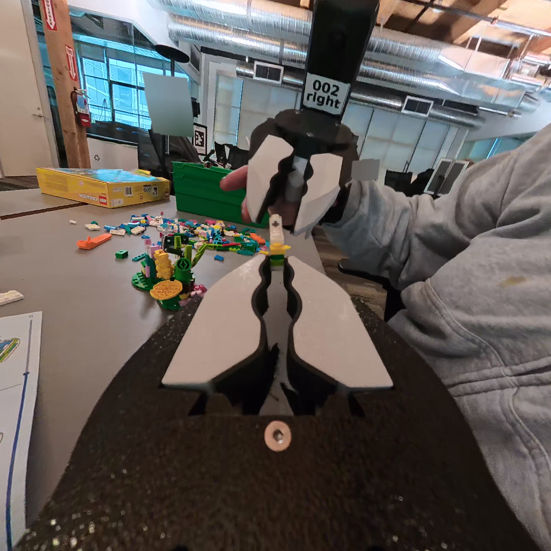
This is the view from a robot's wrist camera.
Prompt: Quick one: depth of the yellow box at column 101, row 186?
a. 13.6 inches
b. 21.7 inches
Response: b

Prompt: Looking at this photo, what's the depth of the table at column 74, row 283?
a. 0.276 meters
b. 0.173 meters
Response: a

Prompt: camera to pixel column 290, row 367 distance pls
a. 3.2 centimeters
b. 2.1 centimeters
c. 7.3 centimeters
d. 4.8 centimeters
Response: c

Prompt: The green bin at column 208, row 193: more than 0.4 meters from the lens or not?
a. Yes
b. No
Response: a

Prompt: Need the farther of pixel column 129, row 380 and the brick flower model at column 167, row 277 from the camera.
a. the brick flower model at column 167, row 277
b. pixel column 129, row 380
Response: a

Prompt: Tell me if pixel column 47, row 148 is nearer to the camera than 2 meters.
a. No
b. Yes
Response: a

